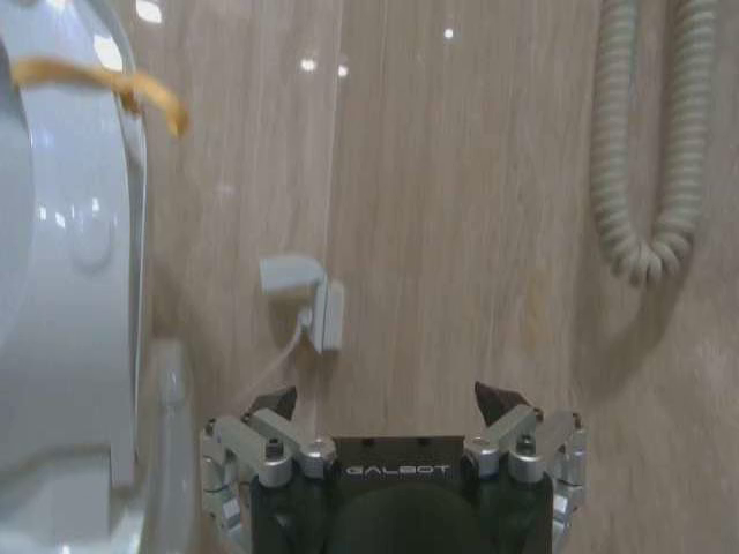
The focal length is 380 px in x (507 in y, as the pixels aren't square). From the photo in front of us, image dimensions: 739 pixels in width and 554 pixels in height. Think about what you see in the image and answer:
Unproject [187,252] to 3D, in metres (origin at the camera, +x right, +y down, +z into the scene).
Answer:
(-0.340, -0.042, 0.686)

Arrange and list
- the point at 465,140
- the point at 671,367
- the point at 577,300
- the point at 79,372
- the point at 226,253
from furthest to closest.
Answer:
the point at 226,253 → the point at 465,140 → the point at 79,372 → the point at 577,300 → the point at 671,367

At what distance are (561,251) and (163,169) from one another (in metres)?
0.660

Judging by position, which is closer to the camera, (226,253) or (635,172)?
(635,172)

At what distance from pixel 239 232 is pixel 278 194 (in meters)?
0.093

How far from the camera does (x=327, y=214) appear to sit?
0.768 meters

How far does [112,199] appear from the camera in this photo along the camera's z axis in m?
0.358

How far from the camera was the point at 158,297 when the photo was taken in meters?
0.677

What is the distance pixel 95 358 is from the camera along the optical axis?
1.136ft

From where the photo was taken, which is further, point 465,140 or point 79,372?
point 465,140

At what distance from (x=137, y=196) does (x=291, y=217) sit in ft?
1.246

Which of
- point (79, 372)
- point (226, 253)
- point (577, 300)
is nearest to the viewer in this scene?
point (577, 300)

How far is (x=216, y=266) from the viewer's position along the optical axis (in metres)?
0.702

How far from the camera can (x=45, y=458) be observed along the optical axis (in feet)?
1.099

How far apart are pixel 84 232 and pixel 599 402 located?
44.9cm

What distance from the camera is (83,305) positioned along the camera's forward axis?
342 mm

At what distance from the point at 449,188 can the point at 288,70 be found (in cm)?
44.3

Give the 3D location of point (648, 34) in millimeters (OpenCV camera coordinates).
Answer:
(184, -124, 249)

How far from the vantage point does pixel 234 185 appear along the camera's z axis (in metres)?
0.709

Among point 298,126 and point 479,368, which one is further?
point 298,126

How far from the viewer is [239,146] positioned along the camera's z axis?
2.329 ft

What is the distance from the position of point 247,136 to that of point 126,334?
1.431 ft

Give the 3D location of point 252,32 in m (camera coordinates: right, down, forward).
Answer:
(-0.231, -0.359, 0.715)
